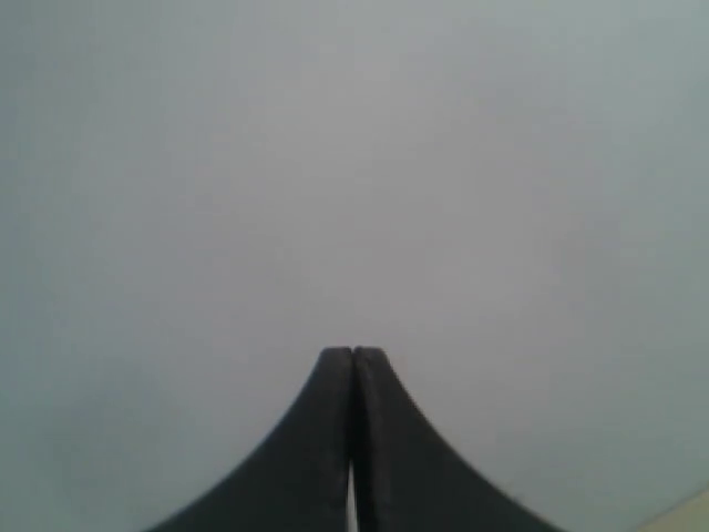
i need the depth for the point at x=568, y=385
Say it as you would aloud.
Sixty-two centimetres
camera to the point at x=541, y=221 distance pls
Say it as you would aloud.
Sixty centimetres
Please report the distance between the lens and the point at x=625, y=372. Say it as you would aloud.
Sixty-two centimetres
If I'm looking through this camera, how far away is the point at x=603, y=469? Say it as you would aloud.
Sixty-three centimetres
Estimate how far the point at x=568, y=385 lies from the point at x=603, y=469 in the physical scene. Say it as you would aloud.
Eleven centimetres
